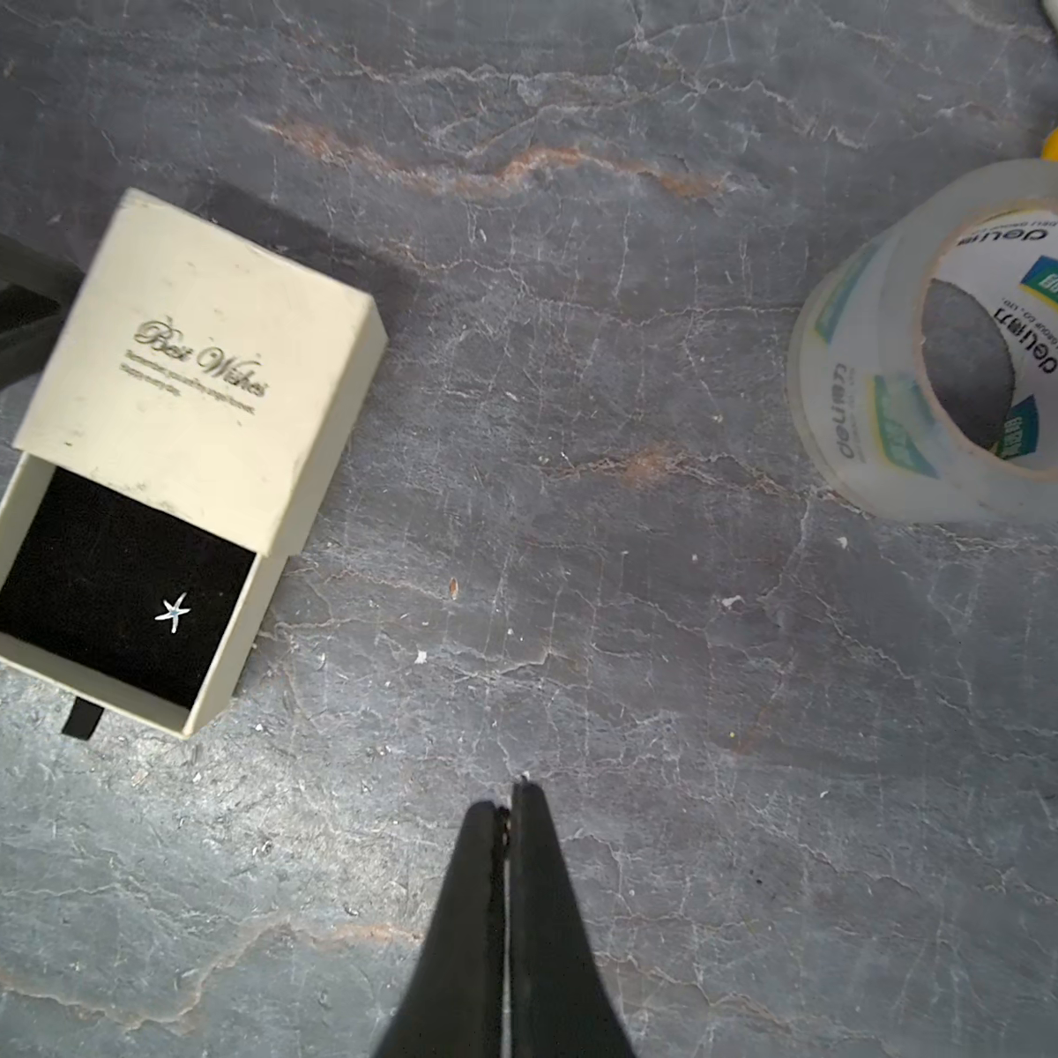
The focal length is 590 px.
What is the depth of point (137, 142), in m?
0.21
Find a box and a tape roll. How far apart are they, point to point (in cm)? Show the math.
Box: pixel (213, 361), depth ≈ 17.5 cm
Tape roll: pixel (1048, 244), depth ≈ 19.1 cm
Offset across the image ≈ 26.5 cm
Depth offset = 19.1 - 17.5 = 1.6 cm
Distance = √(offset across the image² + depth offset²) = √(26.5² + 1.6²) = 26.5 cm
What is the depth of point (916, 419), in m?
0.18
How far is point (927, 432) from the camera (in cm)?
17.7
